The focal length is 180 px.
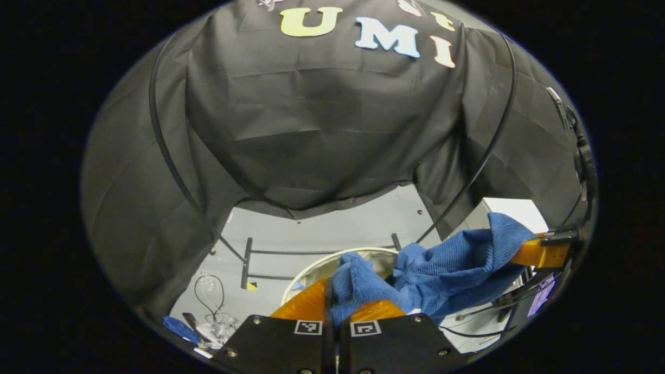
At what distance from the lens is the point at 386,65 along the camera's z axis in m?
0.51

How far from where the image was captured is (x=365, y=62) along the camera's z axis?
50.3cm

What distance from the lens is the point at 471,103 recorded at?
55.6 cm

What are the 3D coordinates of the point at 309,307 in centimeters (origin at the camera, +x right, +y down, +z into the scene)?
(-1.6, 8.9, 8.7)

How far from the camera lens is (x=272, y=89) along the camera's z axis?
579mm

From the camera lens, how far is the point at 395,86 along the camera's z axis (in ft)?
1.87

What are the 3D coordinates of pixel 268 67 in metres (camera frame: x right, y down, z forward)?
(-0.262, -0.551, 0.503)

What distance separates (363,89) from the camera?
1.931 ft

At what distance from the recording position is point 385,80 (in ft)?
1.82

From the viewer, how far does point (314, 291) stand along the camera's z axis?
0.354 ft

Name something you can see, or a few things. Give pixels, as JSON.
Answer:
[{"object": "laundry hamper", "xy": [316, 266]}, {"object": "blue ribbed garment", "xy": [441, 269]}]
